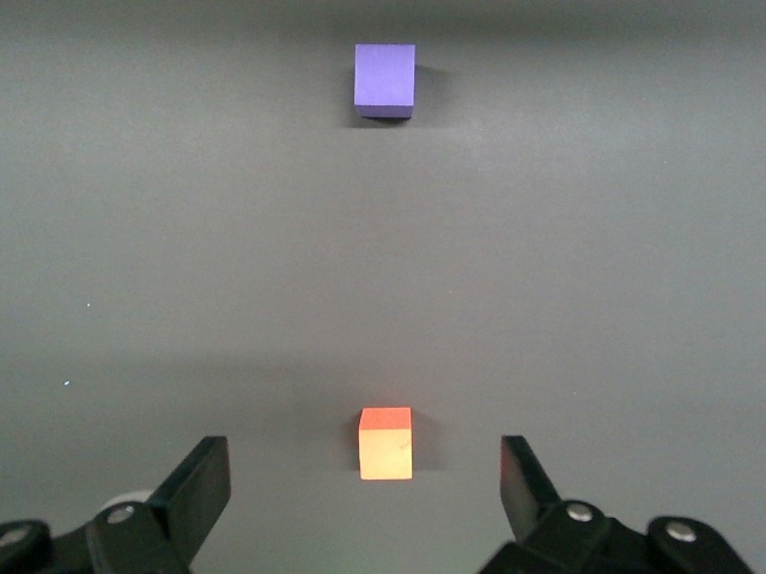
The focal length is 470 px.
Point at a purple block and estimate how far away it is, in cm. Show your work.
Location: (384, 71)
Edges: (384, 44), (384, 117)
Size in pixels = 117 - 44 = 73 px
True size: about 7.3 cm
Depth = focal length * true size / size in pixels = 470 * 7.3 / 73 = 47.0 cm
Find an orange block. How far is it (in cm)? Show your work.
Location: (384, 427)
Edges: (385, 408), (385, 478)
Size in pixels = 478 - 408 = 70 px
True size: about 8.2 cm
Depth = focal length * true size / size in pixels = 470 * 8.2 / 70 = 55.1 cm
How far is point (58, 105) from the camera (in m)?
0.541
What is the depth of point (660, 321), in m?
0.559
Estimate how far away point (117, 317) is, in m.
0.580
